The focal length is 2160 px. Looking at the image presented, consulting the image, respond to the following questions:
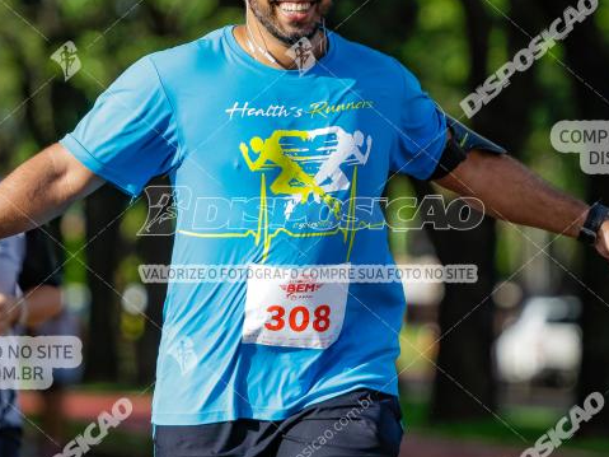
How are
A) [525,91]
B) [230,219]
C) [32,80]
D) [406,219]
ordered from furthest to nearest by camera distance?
1. [32,80]
2. [525,91]
3. [406,219]
4. [230,219]

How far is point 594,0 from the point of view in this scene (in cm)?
1805

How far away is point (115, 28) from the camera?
28.5m

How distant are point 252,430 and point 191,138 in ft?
2.21

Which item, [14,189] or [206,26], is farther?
[206,26]

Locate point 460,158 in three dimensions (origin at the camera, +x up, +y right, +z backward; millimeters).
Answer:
(167, 374, -5167)

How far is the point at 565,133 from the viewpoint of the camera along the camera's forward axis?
330 inches

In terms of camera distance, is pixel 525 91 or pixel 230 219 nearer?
pixel 230 219

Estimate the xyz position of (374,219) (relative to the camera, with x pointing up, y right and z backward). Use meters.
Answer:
(0.02, 0.16, -4.90)

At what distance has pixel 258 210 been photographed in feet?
15.8

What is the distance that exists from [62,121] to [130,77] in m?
20.7

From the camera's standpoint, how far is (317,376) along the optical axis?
4811 mm

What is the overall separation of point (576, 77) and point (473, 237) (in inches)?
149

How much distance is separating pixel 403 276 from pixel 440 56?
29677mm

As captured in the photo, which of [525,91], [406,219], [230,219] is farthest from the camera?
[525,91]

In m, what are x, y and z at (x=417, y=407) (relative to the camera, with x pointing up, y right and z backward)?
(-2.40, 1.52, -28.86)

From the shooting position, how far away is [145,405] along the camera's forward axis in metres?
28.6

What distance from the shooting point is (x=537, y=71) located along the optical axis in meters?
24.8

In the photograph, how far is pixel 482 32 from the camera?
23335mm

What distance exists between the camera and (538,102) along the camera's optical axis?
94.0 feet

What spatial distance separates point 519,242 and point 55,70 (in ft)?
105

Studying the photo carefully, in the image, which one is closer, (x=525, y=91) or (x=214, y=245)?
(x=214, y=245)

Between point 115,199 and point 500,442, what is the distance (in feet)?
37.4
